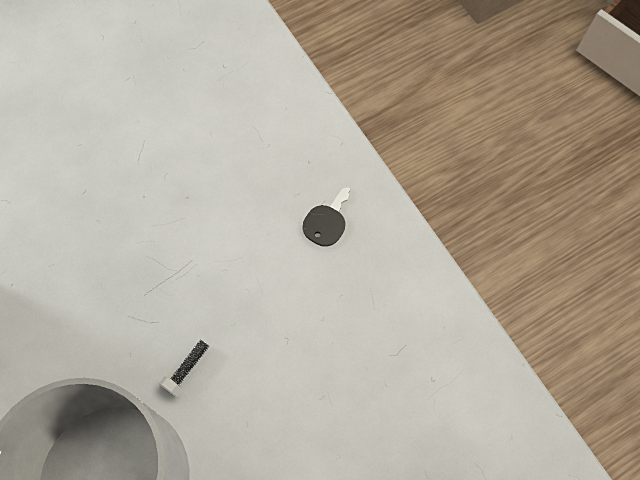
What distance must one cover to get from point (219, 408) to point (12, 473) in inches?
4.60

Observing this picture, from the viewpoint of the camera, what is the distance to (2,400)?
439 mm

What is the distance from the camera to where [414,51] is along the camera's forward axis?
1.305 m

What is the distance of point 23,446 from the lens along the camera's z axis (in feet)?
1.271

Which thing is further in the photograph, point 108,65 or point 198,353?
point 108,65

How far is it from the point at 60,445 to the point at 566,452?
29.5cm

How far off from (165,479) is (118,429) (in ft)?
0.288

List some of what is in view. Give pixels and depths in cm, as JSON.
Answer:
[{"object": "bolt", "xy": [184, 369], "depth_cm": 43.8}]

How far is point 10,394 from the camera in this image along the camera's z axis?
0.440 meters

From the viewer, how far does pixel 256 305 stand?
0.463m

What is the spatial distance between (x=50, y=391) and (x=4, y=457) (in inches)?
1.64

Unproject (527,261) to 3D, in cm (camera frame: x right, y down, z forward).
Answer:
(32.8, 3.4, 116.5)

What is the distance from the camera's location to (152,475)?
42.1 cm

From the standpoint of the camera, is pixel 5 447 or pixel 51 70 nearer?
pixel 5 447

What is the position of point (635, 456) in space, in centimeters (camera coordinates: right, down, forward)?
(45.4, 31.1, 105.9)

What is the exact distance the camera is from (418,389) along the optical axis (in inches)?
17.54

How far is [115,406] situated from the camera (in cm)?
43.1

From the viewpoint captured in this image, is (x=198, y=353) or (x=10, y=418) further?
(x=198, y=353)
